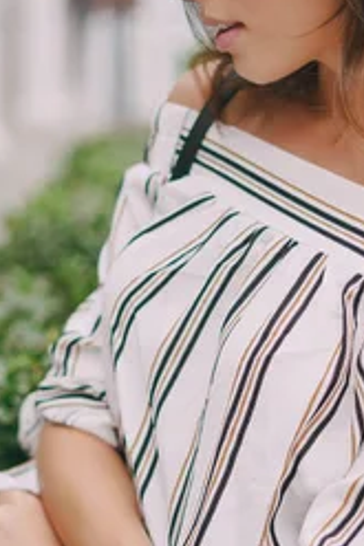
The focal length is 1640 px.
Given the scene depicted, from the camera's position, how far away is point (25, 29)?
53.4 ft

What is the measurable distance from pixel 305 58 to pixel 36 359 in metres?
1.13

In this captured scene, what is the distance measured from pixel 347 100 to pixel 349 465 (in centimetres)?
35

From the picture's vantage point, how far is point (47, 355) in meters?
2.63

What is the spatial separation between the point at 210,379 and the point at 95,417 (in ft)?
0.72

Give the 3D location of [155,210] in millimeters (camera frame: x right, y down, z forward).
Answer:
(-29, -70, 1829)

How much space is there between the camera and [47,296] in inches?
145

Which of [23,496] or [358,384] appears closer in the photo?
[358,384]

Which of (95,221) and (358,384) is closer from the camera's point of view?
(358,384)

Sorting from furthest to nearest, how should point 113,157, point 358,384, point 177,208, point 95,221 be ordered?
point 113,157 > point 95,221 > point 177,208 > point 358,384

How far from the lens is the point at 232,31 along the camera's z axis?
1.57m

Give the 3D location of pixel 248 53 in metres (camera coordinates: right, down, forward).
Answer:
(0.06, -0.21, 1.57)

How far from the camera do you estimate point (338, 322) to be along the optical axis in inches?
59.3

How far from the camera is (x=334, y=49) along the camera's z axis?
1.59 meters

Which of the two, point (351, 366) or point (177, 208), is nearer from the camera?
point (351, 366)

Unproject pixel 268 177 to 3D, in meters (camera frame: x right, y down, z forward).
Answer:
(0.09, -0.10, 1.68)

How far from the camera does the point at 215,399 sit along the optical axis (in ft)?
5.10

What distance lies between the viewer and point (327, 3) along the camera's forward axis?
1.53m

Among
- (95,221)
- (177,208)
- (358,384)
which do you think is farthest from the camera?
(95,221)

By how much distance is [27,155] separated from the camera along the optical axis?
1390cm

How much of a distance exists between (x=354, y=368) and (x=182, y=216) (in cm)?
33

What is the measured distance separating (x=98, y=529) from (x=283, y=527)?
0.22 meters

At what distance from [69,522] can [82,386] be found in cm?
17
